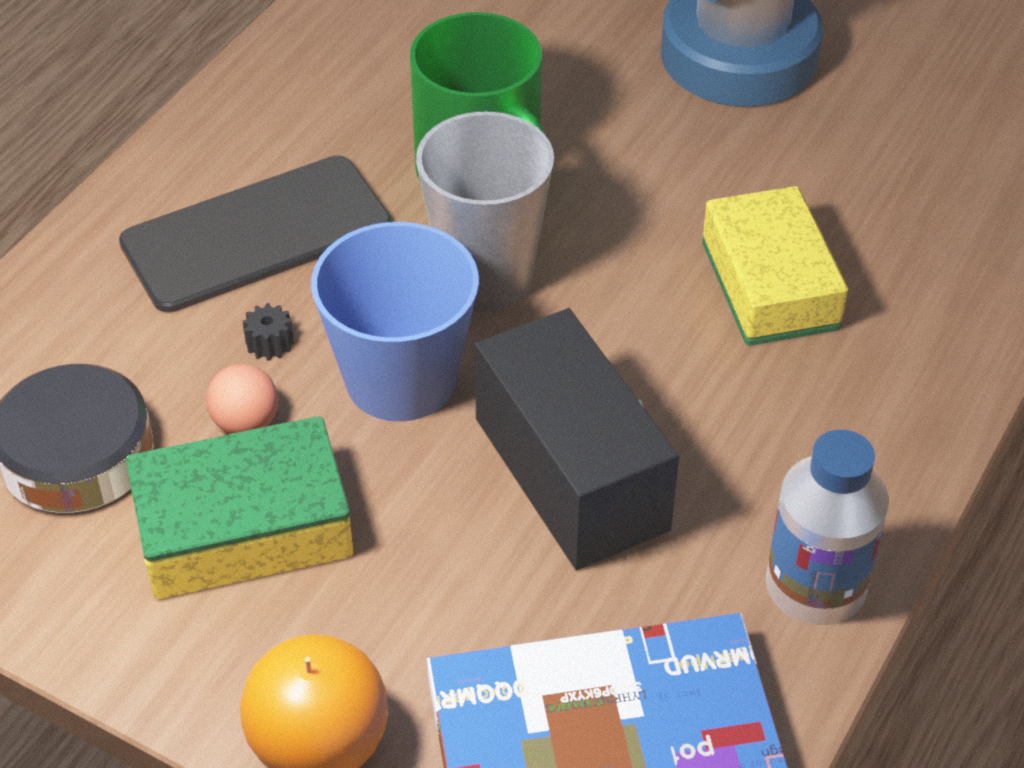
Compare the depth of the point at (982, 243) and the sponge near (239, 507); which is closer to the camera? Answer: the sponge near (239, 507)
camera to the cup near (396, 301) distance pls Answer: 1099 mm
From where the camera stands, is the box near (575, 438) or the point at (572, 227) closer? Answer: the box near (575, 438)
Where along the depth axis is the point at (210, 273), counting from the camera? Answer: 1144 mm
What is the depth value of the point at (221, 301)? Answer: 1140 mm
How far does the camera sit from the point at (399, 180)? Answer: 1211 mm
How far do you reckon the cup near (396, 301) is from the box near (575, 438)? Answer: 168 mm
